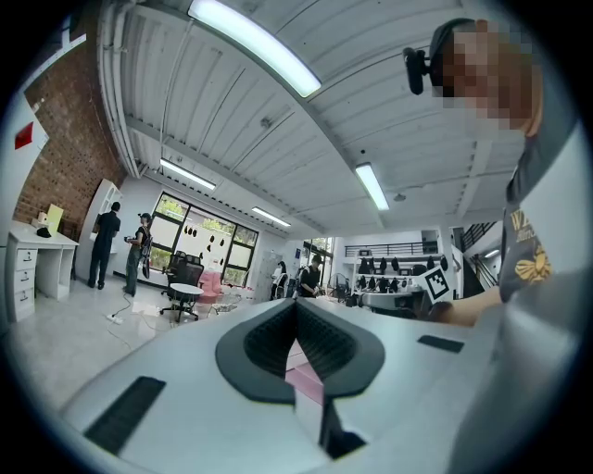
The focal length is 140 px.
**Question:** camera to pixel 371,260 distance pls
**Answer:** Roughly 267 cm from the viewpoint.

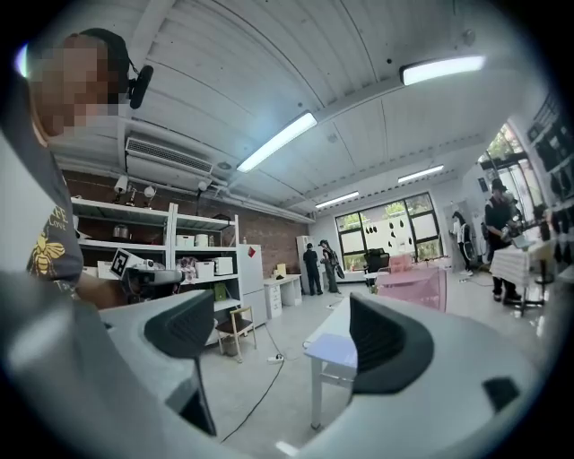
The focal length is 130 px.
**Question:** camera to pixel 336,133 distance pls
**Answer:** Roughly 157 cm from the viewpoint.

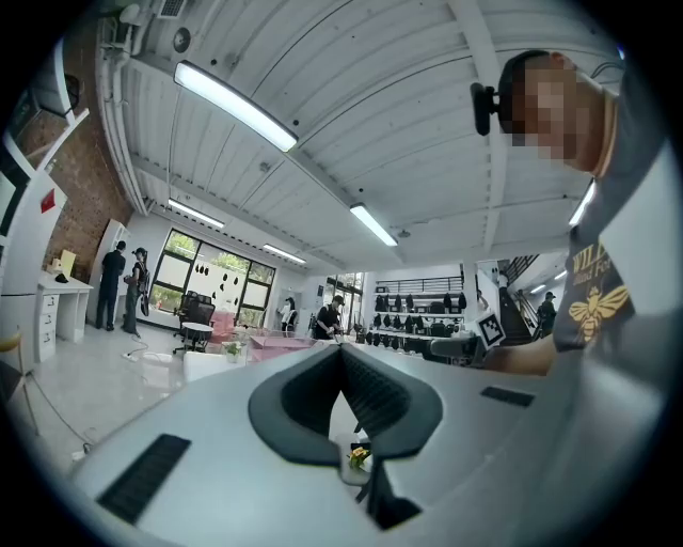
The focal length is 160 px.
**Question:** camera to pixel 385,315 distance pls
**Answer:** Roughly 303 cm from the viewpoint.

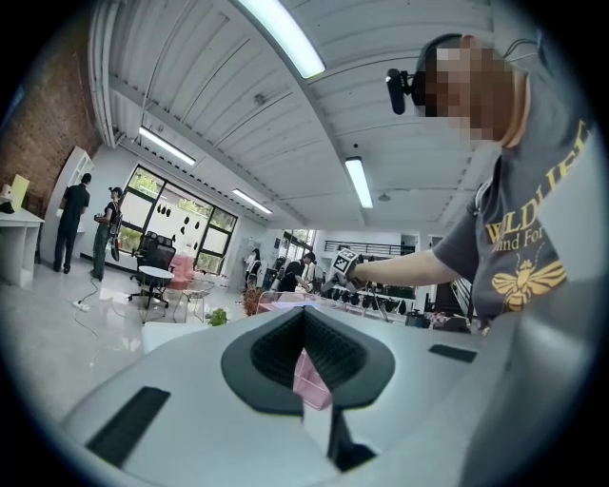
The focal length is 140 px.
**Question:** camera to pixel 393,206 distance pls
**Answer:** Roughly 260 cm from the viewpoint.

